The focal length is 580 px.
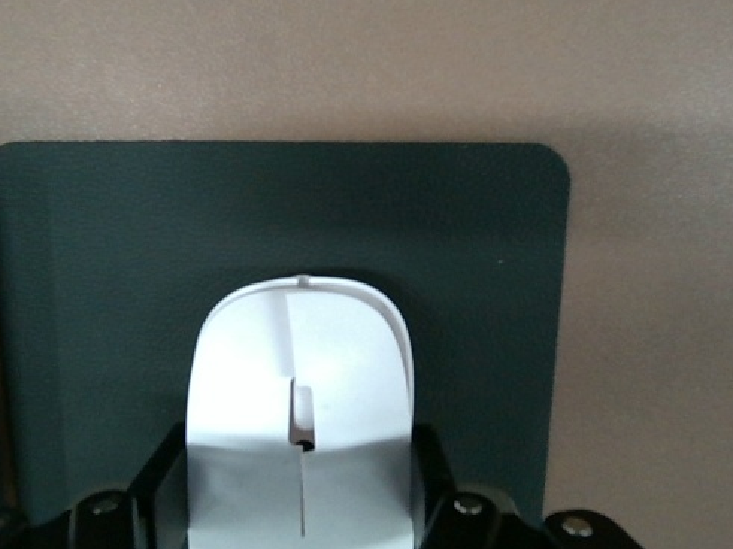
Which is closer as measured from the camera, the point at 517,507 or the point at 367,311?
the point at 367,311

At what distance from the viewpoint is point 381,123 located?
15.7 cm

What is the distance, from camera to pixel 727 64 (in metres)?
0.156

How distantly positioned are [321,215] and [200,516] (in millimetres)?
85

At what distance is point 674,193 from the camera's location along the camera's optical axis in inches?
6.44

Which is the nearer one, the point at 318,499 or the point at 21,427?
the point at 318,499

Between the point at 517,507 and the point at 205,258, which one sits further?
the point at 517,507

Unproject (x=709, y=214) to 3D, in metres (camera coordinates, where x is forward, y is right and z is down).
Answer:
(0.165, 0.096, -0.017)

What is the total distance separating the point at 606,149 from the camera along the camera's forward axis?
160 millimetres

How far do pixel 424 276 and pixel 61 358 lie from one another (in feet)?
0.358

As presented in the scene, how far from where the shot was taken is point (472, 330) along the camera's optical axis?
16.9cm

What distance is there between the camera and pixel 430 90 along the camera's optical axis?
0.509 feet

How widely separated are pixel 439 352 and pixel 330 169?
61 mm

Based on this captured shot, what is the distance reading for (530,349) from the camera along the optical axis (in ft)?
0.560

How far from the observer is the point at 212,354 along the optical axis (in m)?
0.143

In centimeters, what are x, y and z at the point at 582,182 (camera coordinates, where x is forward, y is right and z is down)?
(16.2, 6.0, -2.6)

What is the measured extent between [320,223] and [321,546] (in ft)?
0.281

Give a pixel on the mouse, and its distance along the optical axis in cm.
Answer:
(300, 381), 14.5 cm
